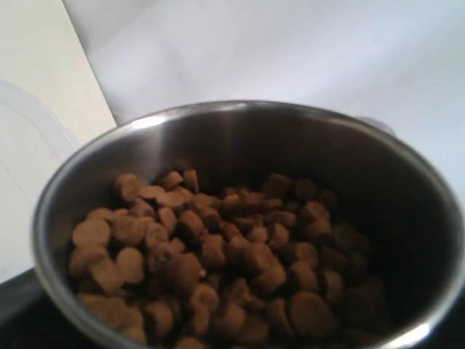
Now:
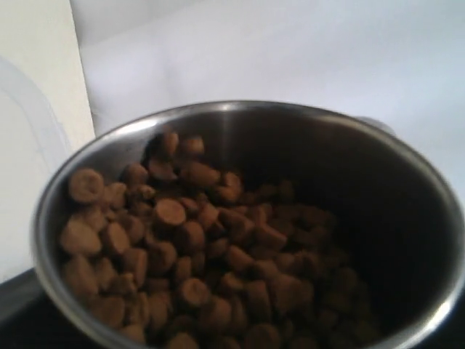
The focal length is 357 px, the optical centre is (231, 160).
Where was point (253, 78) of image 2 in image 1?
[251, 43]
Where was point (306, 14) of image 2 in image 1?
out of view
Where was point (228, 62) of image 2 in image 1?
[224, 32]
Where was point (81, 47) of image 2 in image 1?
[88, 55]
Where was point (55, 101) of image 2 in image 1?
[77, 112]
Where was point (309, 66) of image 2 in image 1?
[304, 15]
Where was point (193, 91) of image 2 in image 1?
[198, 70]
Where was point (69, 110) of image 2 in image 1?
[91, 117]
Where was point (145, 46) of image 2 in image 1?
[144, 38]
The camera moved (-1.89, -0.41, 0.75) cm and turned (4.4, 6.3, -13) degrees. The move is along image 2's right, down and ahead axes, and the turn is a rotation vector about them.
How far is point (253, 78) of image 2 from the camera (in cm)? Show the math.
In image 1: (251, 43)
Lens distortion: small
With the camera's turn undone = (251, 43) rotated by (-4.4, -6.3, 13) degrees = (234, 76)
Parallax in x = 234 - 253 = -19 px
Pixels from centre = 234 - 231 = 3 px
Depth = (focal length · move right - pixels from centre · move ahead) / parallax = (357 · (-1.89) - 3 · 0.75) / (-19) = (-674.73 - 2.25) / (-19) = -676.98 / (-19) = 35.6 cm
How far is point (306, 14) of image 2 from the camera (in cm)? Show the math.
In image 1: out of view, so can't triangulate
Estimated depth ≈ 34.4 cm
